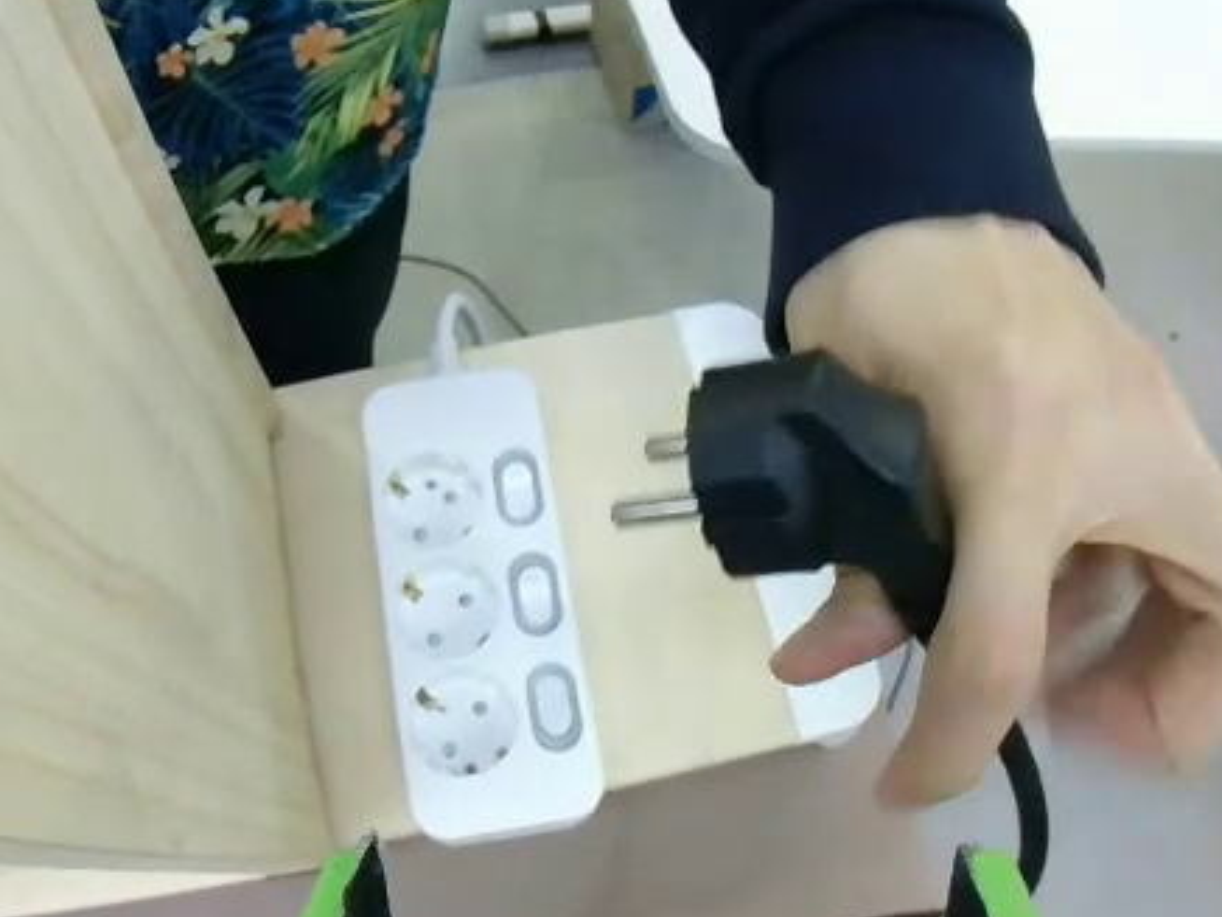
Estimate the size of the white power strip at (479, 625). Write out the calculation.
Physical span ≈ 17.4 cm
Endpoints: (440, 377), (513, 834)
Span in the image = √((513 − 440)² + (834 − 377)²) = 463 px
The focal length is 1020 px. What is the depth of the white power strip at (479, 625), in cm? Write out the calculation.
Depth = focal length × physical span ÷ span in the image = 1020 × 17.4 ÷ 463 = 38.3 cm
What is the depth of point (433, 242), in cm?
154.7
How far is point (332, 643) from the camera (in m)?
0.392
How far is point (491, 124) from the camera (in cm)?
163.1
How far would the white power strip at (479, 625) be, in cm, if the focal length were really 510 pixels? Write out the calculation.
Depth = focal length × physical span ÷ span in the image = 510 × 17.4 ÷ 463 = 19.2 cm
